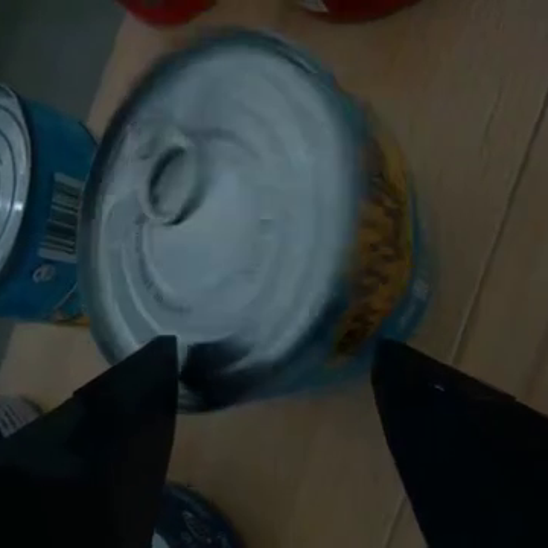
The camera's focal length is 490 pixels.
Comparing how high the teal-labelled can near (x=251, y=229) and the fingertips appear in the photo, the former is higher.
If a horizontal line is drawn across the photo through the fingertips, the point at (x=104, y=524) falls below it.
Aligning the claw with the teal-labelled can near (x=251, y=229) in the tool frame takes 0.3 inches left and 1.1 inches up.
